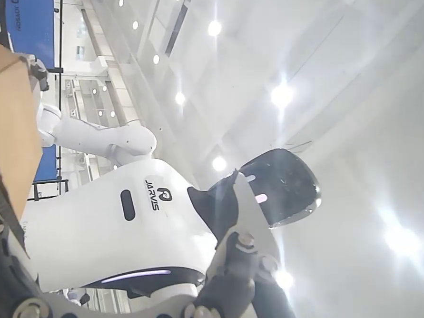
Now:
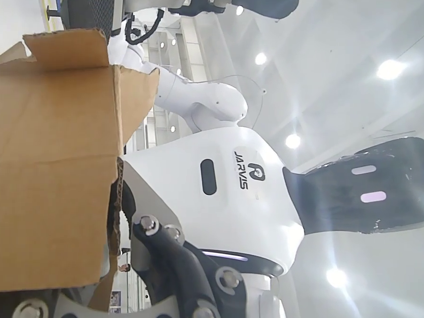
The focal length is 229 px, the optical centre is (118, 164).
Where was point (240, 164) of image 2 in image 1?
[150, 190]
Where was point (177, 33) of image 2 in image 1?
[106, 80]
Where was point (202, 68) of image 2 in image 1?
[133, 109]
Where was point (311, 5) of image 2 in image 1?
[213, 52]
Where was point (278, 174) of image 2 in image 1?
[184, 194]
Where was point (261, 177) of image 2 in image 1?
[169, 198]
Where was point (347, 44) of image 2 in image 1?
[244, 80]
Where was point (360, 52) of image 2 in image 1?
[255, 85]
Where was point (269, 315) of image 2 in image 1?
out of view
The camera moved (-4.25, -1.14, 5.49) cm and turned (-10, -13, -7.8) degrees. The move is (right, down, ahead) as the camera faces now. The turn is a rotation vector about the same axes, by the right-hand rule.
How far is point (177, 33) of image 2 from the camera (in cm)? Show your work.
In image 1: (106, 80)
Lens distortion: small
Corrected for the turn = (106, 80) rotated by (10, 13, 7.8) degrees = (175, 31)
Disparity in x = 175 - 177 = -2 px, too small to triangulate
Estimated depth ~ 617.0 cm
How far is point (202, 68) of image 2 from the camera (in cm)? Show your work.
In image 1: (133, 109)
Lens distortion: small
Corrected for the turn = (133, 109) rotated by (10, 13, 7.8) degrees = (201, 67)
Disparity in x = 201 - 202 = -1 px, too small to triangulate
Estimated depth ~ 578.7 cm
